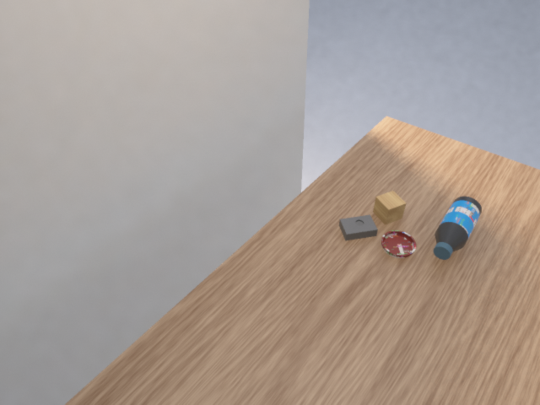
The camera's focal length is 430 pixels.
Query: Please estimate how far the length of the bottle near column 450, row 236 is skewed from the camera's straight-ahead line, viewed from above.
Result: 37°
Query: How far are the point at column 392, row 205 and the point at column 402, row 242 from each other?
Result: 74mm
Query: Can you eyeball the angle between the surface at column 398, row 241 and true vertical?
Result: 90°
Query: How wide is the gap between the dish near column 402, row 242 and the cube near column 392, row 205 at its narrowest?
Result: 28mm
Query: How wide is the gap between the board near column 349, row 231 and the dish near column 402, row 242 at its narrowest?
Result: 13mm
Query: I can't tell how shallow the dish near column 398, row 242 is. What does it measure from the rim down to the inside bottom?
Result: 9mm
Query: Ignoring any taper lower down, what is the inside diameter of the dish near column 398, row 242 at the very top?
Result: 58mm
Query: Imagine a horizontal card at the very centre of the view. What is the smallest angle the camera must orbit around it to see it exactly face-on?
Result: 47°
